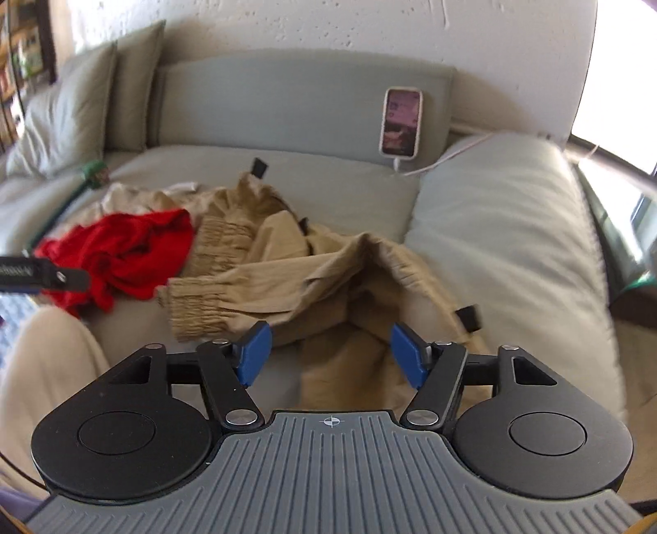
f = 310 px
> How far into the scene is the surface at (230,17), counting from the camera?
Its depth is about 0.697 metres.
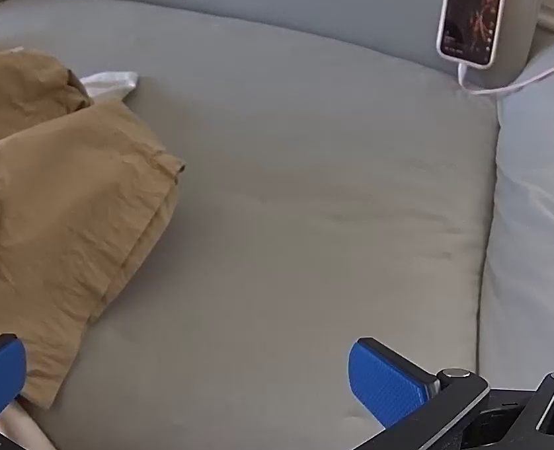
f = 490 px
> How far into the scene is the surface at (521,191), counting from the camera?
Its depth is about 0.497 metres.
